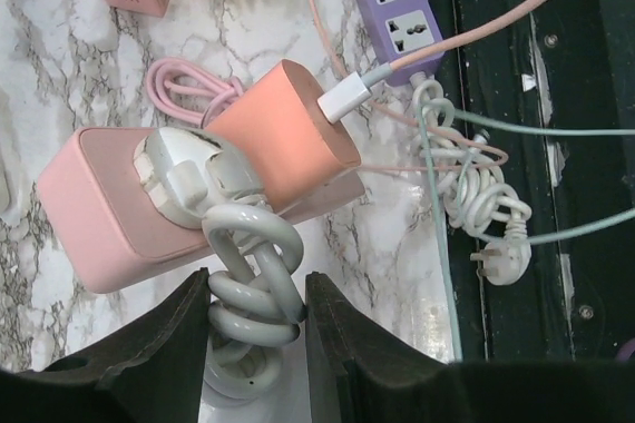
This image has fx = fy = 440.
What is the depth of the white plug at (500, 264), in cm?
33.8
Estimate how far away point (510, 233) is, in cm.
34.5
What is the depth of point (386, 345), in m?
0.085
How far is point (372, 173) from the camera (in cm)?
38.9
